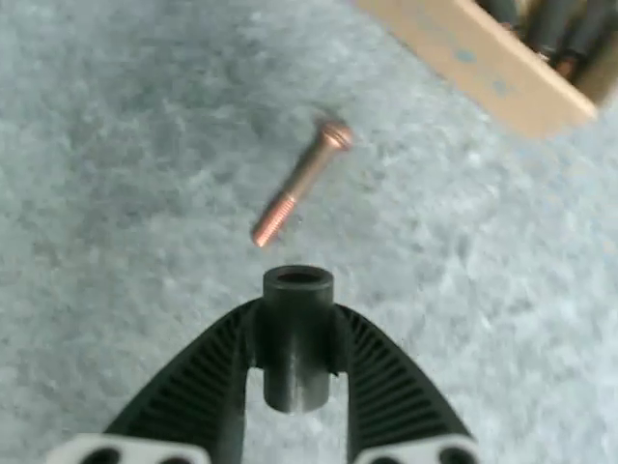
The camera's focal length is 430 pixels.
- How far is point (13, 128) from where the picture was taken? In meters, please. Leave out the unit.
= 0.21
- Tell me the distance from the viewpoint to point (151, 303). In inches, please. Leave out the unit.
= 8
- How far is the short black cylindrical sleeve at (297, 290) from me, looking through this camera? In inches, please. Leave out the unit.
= 4
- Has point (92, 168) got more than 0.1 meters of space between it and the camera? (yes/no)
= Yes
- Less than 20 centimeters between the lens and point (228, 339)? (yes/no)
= Yes
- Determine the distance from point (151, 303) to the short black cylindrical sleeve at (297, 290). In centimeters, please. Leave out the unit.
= 13
